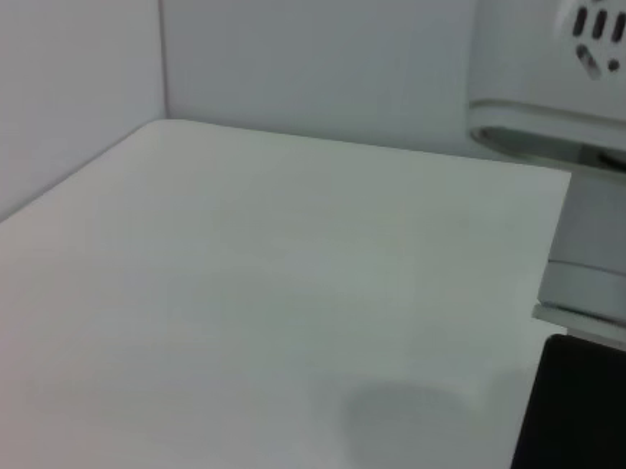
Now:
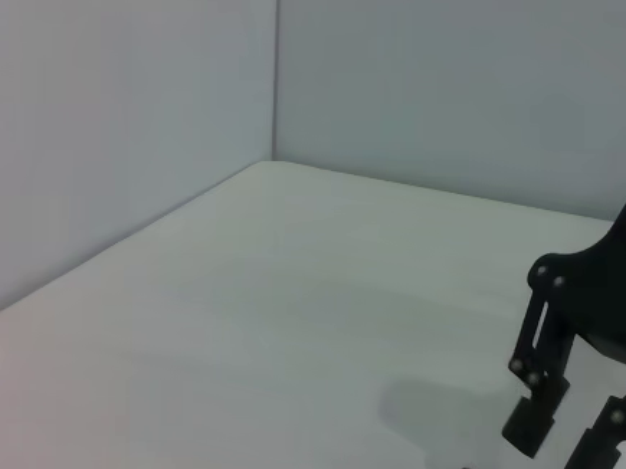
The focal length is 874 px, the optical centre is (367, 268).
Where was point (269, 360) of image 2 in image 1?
[170, 355]
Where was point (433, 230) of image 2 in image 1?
[345, 189]
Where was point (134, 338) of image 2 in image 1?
[13, 343]
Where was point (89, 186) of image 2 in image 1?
out of view
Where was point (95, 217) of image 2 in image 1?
out of view
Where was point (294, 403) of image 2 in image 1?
[200, 404]
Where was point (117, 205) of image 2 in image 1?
out of view
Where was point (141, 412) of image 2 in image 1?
[23, 432]
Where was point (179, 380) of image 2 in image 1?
[66, 389]
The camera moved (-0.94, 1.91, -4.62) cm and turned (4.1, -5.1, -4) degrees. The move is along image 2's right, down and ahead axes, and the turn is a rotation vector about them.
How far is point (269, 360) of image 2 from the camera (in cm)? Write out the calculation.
In image 1: (170, 355)
Lens distortion: small
Without the rotation = (170, 355) rotated by (-4.1, 5.1, 4) degrees = (241, 406)
Shift in y = 406 − 360 = 46 px
Pixels from centre = 406 − 268 = 138 px
Depth = (focal length × move down − pixels from centre × move ahead) / shift = (874 × 1.91 − 138 × (-4.62)) / 46 = (1669.34 − (-637.56)) / 46 = 2306.9 / 46 = 50.1 cm
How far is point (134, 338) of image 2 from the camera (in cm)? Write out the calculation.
In image 1: (13, 343)
Lens distortion: small
Without the rotation = (13, 343) rotated by (-4.1, 5.1, 4) degrees = (92, 381)
Shift in y = 381 − 338 = 43 px
Pixels from centre = 381 − 268 = 113 px
Depth = (focal length × move down − pixels from centre × move ahead) / shift = (874 × 1.91 − 113 × (-4.62)) / 43 = (1669.34 − (-522.06)) / 43 = 2191.4 / 43 = 51.0 cm
